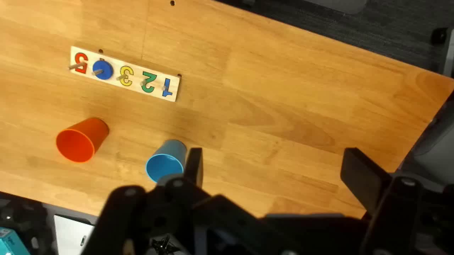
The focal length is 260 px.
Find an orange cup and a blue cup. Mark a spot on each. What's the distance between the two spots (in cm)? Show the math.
Orange cup: pixel (76, 147), depth ≈ 54.7 cm
Blue cup: pixel (164, 164), depth ≈ 58.9 cm
Gap in the image plane ≈ 18.0 cm
Depth gap = 58.9 - 54.7 = 4.2 cm
Distance = sqrt(gap in the image plane^2 + depth gap^2) = sqrt(18.0^2 + 4.2^2) = 18.5 cm
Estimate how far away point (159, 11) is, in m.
0.474
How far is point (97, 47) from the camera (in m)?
0.512
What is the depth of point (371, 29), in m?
1.129
